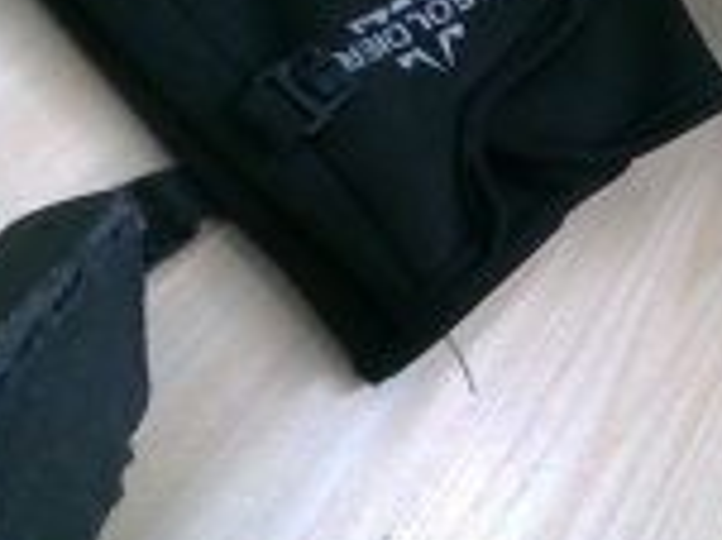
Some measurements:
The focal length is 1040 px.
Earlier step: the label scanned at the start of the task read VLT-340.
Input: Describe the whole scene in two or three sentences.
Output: A black fabric item with a buckle and pale printed lettering lies on a light, wood-grained surface. A dark strap-like piece with a frayed, ragged edge is at the left, and a loose thread sticks out from the bottom edge of the black item. The image is rather blurry.
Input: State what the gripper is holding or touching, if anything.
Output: No gripper fingers can be clearly made out in the photo, so I can't tell whether it is holding or touching anything.
Input: Between pixel x=265, y=513 and the point at x=404, y=26, what's closest to the camera?
Output: pixel x=265, y=513
Input: How far apart are pixel x=279, y=207 and pixel x=509, y=11 in real space, point to point? No need to be exact.
Output: roughly 7 cm
Input: distance between pixel x=317, y=370 and the point at x=404, y=26? No need to be exact.
Output: roughly 7 cm
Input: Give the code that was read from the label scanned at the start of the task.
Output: The label scanned at the start read VLT-340.
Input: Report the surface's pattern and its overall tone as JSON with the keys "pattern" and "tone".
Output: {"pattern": "wood grain", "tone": "light"}
